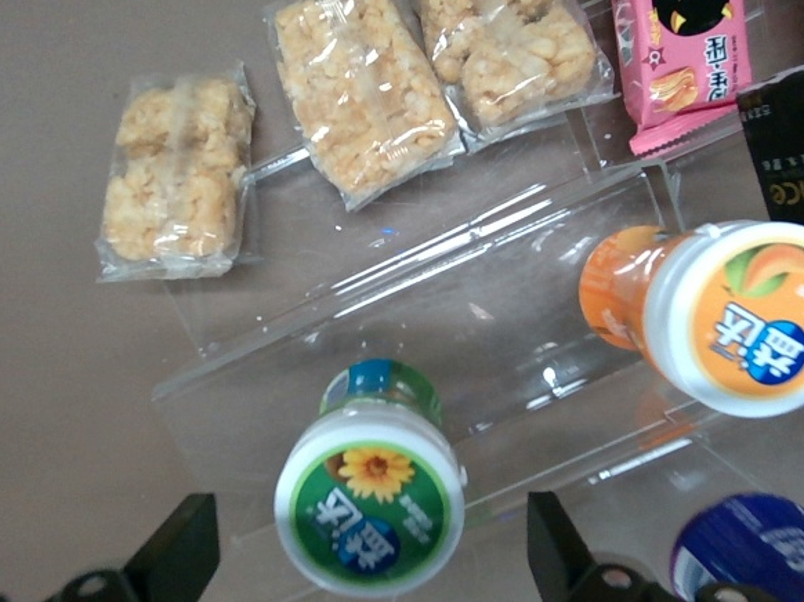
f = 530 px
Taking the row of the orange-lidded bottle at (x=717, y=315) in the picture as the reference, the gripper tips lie below it.
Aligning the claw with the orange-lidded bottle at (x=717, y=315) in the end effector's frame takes 9.2 centimeters right and 5.5 centimeters up.
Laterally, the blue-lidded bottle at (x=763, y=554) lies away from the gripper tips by 10.7 centimeters right.
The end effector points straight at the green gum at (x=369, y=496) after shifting 0.2 centimeters left and 0.3 centimeters up.
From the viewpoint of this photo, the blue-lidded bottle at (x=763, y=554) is 14.6 centimeters away.
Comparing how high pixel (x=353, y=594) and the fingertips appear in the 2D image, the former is lower.
